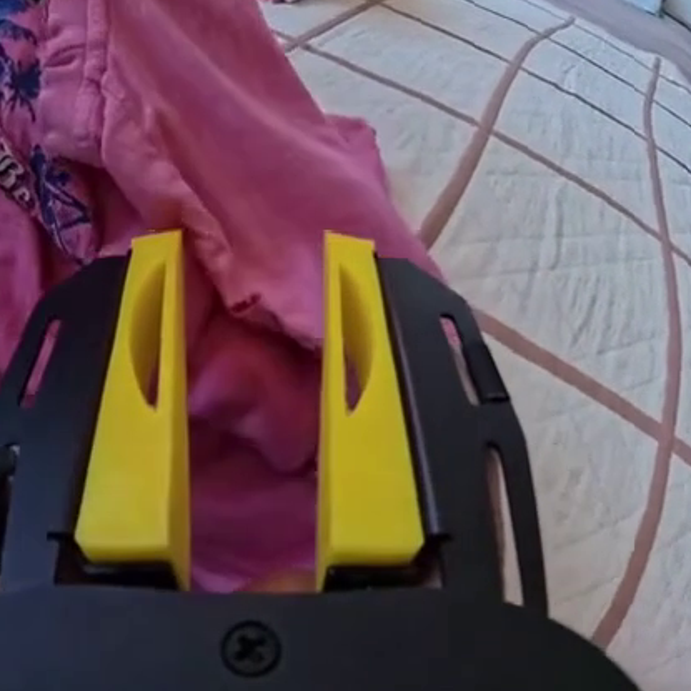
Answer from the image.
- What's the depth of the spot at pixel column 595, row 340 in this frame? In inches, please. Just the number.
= 9.8
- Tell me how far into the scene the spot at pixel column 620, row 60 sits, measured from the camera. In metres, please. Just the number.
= 0.593
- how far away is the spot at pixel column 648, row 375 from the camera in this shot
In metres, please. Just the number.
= 0.248
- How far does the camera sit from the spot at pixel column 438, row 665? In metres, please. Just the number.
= 0.049
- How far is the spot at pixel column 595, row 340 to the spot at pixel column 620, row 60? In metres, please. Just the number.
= 0.632
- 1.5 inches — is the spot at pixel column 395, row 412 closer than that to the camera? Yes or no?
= no
